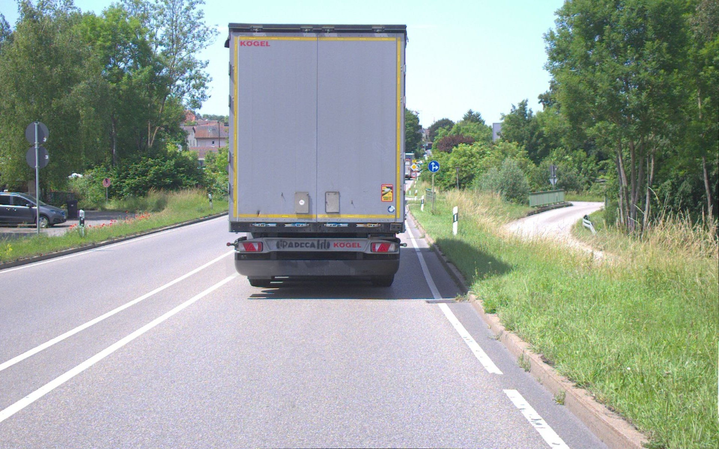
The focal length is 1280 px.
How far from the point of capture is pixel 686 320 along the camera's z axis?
40.7ft

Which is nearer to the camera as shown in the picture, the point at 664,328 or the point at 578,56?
the point at 664,328

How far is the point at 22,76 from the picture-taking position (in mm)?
70825

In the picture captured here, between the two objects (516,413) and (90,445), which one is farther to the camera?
(516,413)

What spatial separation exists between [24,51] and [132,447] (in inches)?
2618

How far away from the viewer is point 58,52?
73197 mm

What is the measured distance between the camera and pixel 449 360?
12.0 meters

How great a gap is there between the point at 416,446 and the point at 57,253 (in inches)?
893

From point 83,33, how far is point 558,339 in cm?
6910

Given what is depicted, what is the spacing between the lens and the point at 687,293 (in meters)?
14.4

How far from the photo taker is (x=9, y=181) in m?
68.9

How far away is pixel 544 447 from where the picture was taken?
7.88 meters

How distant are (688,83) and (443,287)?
37.3 m

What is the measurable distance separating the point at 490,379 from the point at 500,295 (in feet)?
18.7

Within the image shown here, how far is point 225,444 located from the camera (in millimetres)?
7910

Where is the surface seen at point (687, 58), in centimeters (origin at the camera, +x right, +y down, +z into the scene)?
(1430, -693, 5555)

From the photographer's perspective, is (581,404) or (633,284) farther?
(633,284)

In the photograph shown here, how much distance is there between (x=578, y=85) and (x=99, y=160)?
3351 centimetres

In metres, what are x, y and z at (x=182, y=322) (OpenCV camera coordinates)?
(-2.07, 1.20, 15.17)

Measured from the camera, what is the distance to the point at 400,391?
10167mm

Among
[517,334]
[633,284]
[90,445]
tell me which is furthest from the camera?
[633,284]

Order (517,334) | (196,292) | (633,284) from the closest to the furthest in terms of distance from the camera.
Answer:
(517,334)
(633,284)
(196,292)

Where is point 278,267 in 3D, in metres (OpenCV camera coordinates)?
(-1.12, 0.66, 18.15)
